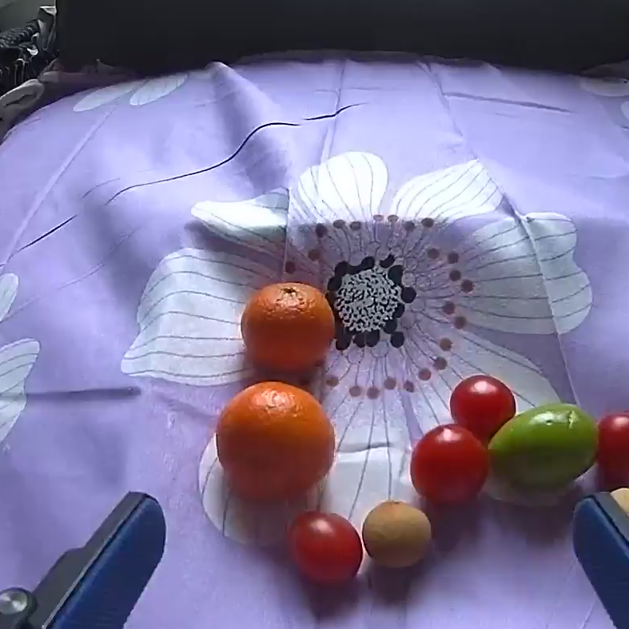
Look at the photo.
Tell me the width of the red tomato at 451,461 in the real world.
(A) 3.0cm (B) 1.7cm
(A)
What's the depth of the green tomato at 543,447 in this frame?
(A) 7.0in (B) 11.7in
(A)
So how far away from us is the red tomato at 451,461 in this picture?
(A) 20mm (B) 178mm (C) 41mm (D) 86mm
(B)
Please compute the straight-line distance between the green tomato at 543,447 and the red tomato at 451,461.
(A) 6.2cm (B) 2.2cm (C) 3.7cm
(C)
